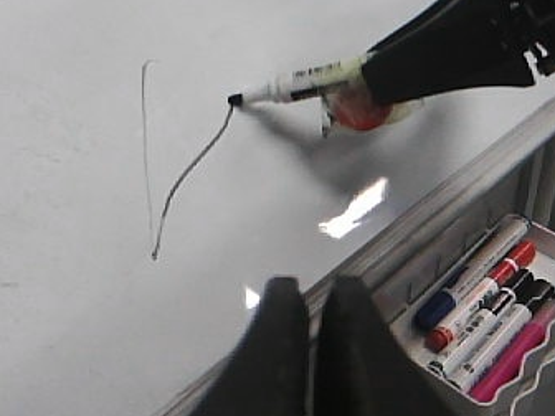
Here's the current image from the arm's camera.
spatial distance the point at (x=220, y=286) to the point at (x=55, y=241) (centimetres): 7.1
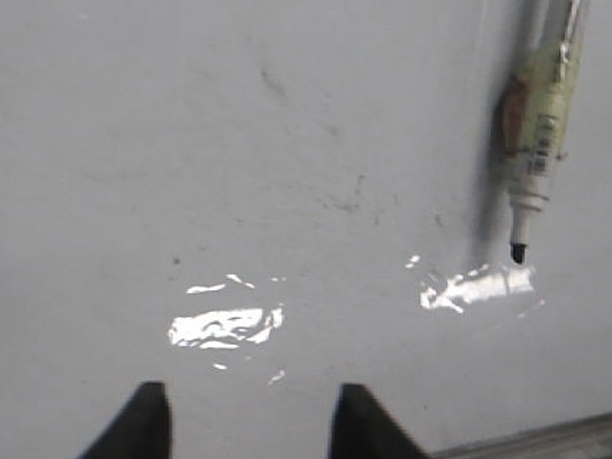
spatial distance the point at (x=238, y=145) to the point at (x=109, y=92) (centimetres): 4.6
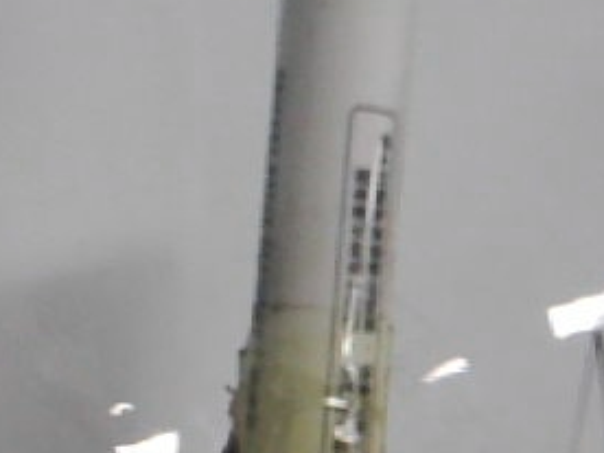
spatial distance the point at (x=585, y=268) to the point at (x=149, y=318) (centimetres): 9.7
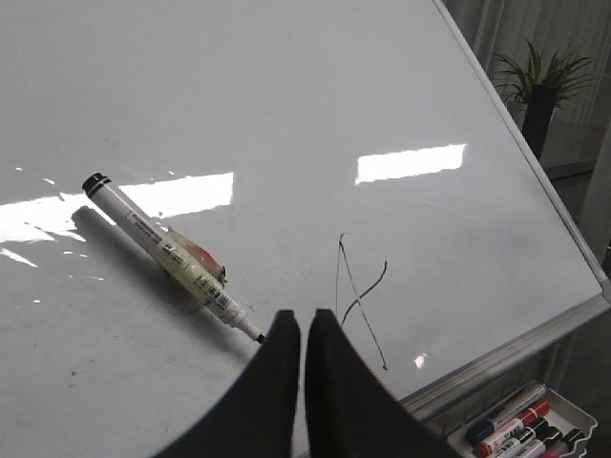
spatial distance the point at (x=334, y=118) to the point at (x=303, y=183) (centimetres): 8.6
